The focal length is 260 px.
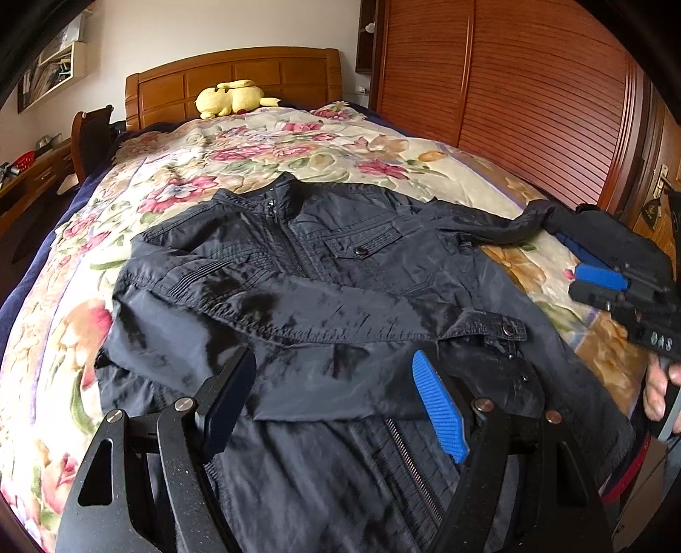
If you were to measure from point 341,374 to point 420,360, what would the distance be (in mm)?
108

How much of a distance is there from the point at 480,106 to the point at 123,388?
1.223m

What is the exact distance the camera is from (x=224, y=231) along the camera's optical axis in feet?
1.149

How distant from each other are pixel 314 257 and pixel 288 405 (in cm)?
19.6

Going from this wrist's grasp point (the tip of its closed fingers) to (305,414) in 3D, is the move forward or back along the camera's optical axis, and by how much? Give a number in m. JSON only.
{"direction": "forward", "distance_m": 0.043}

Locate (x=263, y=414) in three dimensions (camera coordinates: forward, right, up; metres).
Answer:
(0.175, -0.053, -0.095)

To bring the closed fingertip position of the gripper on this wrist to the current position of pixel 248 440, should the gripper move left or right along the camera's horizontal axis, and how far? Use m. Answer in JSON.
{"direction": "left", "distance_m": 0.062}

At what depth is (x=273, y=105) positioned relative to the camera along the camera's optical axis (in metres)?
1.150

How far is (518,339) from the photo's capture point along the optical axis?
218 mm

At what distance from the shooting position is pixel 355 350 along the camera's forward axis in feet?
0.724

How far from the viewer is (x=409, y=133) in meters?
1.038

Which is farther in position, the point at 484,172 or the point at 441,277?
the point at 484,172

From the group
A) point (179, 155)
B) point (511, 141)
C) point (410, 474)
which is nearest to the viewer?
point (410, 474)

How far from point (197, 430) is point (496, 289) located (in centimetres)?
32.5

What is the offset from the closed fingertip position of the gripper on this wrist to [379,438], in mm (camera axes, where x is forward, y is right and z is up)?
(30, 32, -71)

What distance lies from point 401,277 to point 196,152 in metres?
0.859

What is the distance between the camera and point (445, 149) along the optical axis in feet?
2.150

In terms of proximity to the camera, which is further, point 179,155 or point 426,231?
point 179,155

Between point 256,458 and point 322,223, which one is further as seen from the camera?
point 322,223

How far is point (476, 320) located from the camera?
0.761ft

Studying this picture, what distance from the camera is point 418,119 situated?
1.059 meters

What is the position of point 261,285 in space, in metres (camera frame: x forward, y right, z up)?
(0.280, -0.080, 0.002)

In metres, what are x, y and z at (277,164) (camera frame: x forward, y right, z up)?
(0.626, -0.152, 0.323)

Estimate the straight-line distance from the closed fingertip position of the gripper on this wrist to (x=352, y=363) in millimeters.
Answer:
84

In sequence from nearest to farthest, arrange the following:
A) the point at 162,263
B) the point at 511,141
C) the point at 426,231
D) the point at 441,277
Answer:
the point at 162,263 → the point at 441,277 → the point at 426,231 → the point at 511,141

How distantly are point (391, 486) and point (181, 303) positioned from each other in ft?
0.796

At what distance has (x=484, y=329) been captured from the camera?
224 mm
